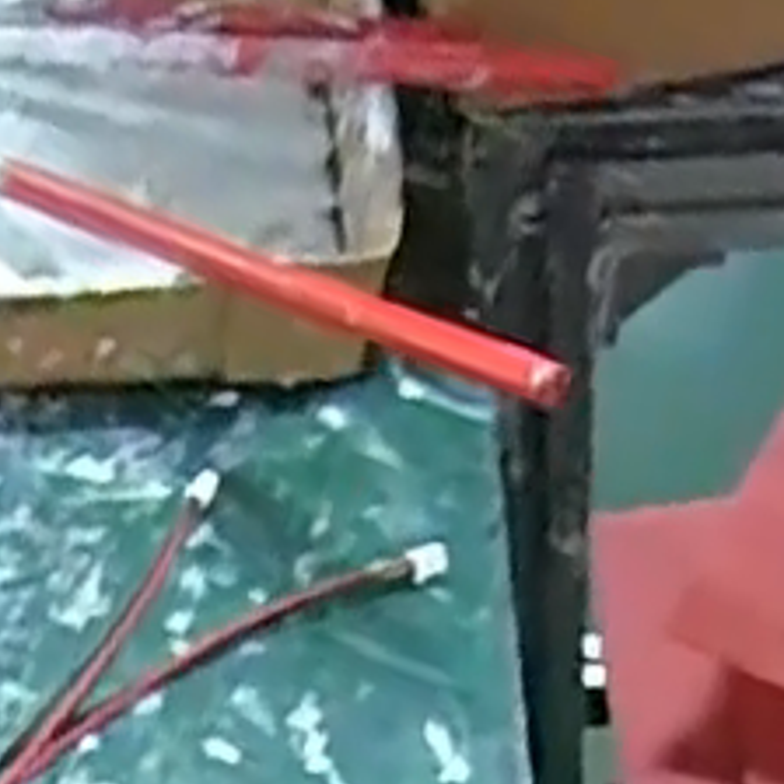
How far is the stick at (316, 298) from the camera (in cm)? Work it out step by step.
Edge pixels: (0, 175), (566, 390)
True span ~ 14.2 cm
Apparent span = sqrt((566 - 0)**2 + (390 - 175)**2) = 605 px
Focal length ~ 2040 px
Depth = focal length * true span / apparent span = 2040 * 14.2 / 605 = 47.9 cm
